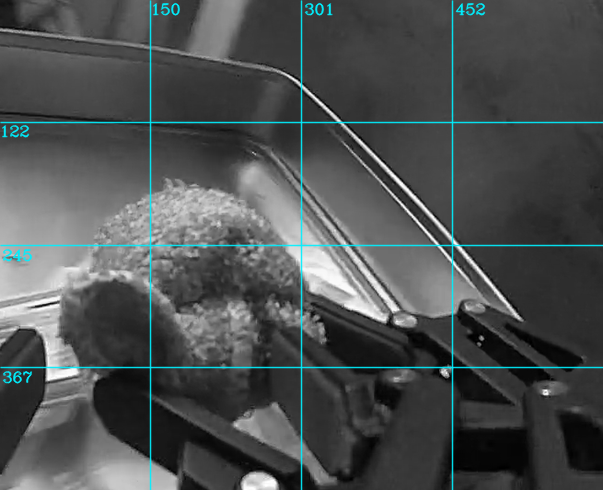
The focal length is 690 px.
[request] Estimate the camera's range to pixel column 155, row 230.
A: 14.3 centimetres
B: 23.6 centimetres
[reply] A
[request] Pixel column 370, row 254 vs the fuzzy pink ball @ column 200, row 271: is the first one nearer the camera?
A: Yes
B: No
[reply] B
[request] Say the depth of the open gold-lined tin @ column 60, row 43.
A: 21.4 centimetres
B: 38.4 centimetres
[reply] B
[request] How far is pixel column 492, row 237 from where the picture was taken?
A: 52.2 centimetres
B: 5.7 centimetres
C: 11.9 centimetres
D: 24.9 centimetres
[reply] A
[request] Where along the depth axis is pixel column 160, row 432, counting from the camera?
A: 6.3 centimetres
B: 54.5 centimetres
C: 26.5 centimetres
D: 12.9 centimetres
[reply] D
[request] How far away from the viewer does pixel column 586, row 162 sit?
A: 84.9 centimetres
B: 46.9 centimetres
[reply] B
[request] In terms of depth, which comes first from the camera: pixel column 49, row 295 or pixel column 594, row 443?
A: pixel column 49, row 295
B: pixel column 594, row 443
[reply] B
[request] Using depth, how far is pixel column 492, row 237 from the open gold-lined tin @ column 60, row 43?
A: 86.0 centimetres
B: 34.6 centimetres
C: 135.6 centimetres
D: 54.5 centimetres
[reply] B
